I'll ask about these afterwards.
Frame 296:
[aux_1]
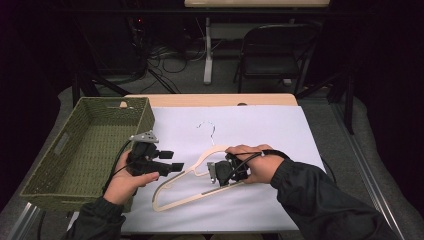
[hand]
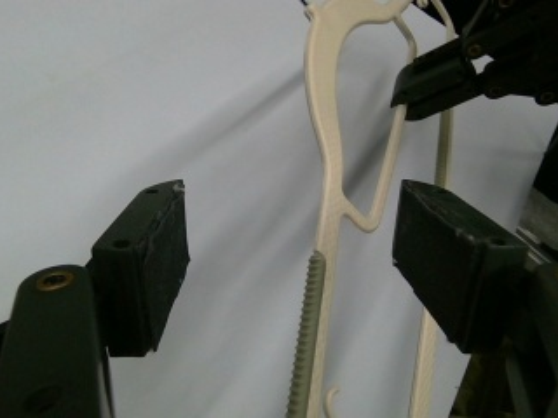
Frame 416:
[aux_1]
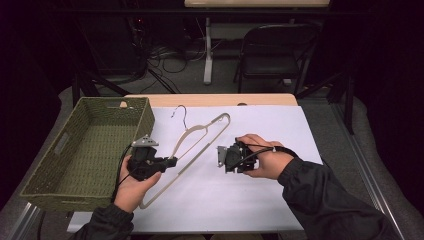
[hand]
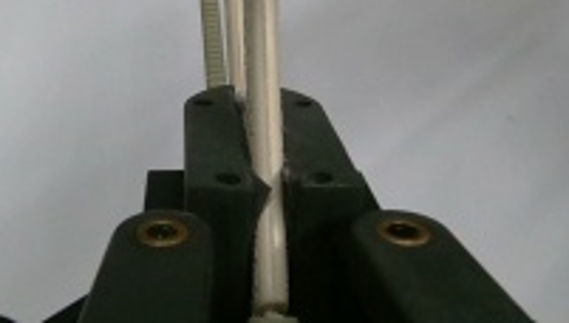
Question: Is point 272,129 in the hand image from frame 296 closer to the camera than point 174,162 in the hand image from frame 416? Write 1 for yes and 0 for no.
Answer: 0

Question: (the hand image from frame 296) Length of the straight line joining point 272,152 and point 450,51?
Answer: 14.7 centimeters

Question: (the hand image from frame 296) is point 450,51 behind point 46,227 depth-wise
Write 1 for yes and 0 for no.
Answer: 0

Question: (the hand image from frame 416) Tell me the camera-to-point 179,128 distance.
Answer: 25.6 centimeters

